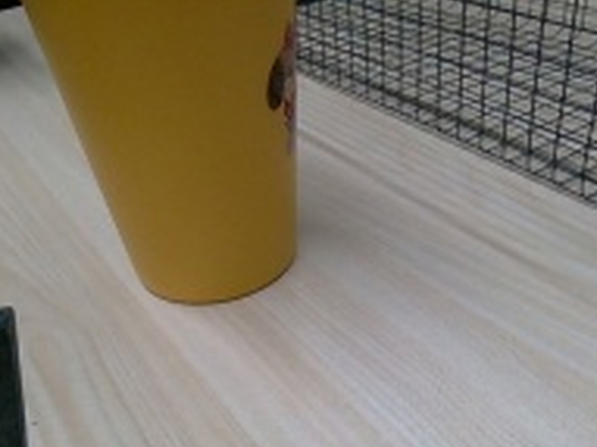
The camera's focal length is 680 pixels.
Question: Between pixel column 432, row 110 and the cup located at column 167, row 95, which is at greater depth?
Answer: pixel column 432, row 110

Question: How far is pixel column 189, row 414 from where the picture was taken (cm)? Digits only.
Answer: 18.4

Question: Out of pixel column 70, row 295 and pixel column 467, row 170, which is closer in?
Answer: pixel column 70, row 295

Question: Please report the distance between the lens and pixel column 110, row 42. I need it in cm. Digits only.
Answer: 17.2

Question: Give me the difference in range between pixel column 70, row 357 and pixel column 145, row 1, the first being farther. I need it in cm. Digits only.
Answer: 4.3

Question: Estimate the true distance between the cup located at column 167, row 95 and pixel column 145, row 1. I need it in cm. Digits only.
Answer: 2.4

